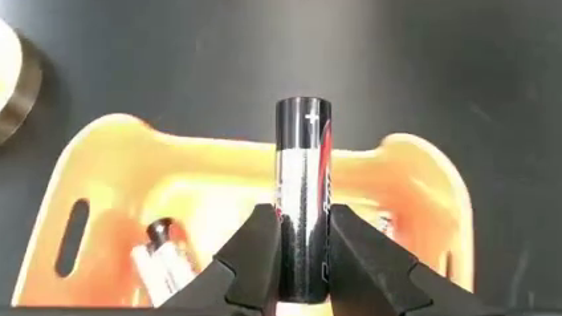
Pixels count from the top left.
- camera-nearest of the dark battery near 302,195 and the surface at 23,122: dark battery near 302,195
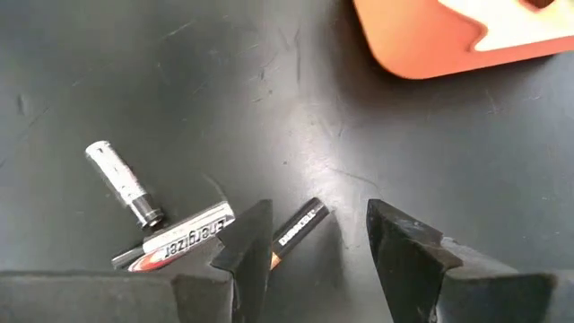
- camera-nearest of the surface at 517,167 and the surface at 185,206: surface at 185,206
